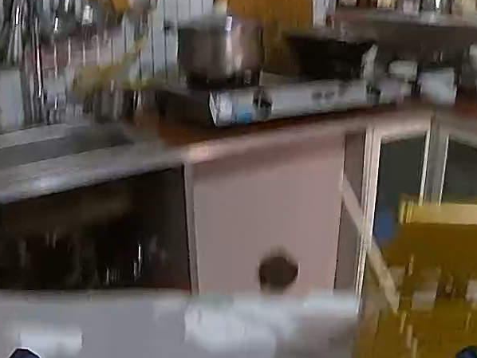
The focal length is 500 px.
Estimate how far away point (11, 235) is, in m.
0.991
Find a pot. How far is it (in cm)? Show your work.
Pixel: (220, 48)
Opposite edges: (178, 49), (262, 49)
Apparent span = 262 − 178 = 84 px
Real span ≈ 23.1 cm
Distance from the camera = focal length × real span ÷ apparent span = 500 × 23.1 ÷ 84 = 137.5 cm
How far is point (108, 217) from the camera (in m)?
1.116
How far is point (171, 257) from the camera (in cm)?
127.3
